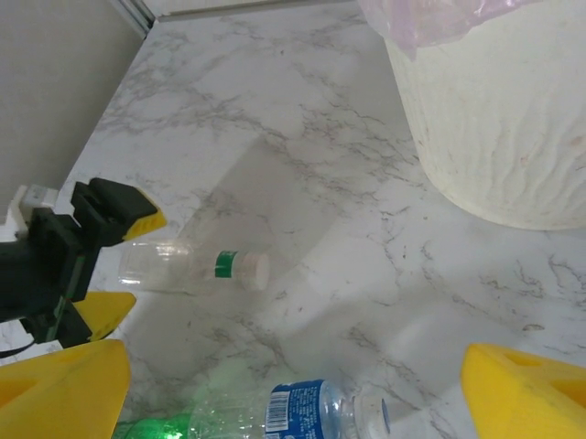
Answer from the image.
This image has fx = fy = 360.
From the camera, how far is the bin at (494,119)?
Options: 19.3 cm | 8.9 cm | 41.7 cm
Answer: 19.3 cm
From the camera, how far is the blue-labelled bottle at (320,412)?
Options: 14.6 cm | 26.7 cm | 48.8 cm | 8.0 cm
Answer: 26.7 cm
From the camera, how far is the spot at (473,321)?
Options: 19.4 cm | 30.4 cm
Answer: 30.4 cm
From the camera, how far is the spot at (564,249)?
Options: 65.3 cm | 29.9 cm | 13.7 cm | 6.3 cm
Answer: 29.9 cm
